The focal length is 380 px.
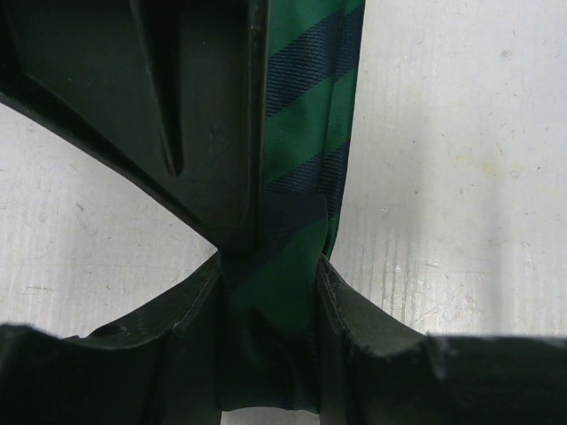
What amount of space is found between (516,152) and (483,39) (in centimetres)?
5.3

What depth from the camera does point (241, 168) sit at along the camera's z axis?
0.10m

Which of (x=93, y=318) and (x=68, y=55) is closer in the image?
(x=68, y=55)

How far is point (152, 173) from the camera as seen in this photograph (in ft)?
0.34

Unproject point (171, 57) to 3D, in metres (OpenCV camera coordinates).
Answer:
(-0.024, -0.034, 0.084)

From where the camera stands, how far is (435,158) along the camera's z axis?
16.0 cm

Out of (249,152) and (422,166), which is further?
(422,166)

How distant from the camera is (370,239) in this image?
155 millimetres

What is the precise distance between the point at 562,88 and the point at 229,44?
6.17 inches

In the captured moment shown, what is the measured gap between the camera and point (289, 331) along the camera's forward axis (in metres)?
0.12

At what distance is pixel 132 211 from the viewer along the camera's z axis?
0.516 ft

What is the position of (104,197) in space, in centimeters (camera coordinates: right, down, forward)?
(-7.4, -0.6, 15.8)

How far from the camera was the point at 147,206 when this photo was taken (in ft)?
0.52

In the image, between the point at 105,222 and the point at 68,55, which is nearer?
the point at 68,55

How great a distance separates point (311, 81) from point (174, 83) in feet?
0.19

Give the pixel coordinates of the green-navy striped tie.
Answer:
[306,106]

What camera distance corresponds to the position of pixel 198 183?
0.10 m

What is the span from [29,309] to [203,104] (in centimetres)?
12.1
